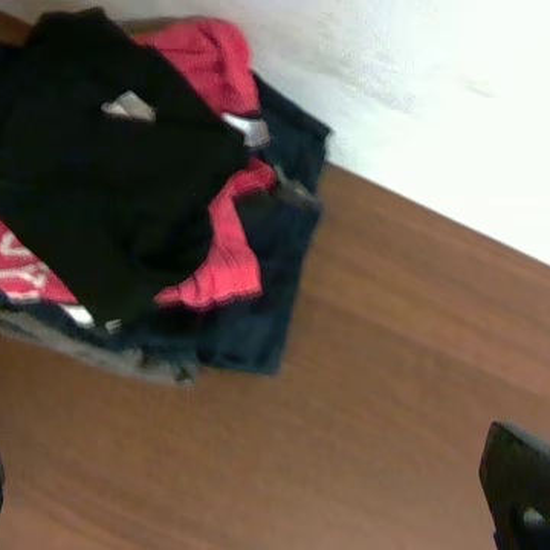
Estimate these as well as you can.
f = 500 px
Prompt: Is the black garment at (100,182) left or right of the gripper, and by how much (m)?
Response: left: 0.10

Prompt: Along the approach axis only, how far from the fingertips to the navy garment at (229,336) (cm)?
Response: 27

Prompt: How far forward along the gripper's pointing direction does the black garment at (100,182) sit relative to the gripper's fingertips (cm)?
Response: 25

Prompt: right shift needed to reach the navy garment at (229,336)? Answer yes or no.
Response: No.

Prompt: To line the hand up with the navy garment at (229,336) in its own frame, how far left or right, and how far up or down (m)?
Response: left: 0.01, down: 0.15

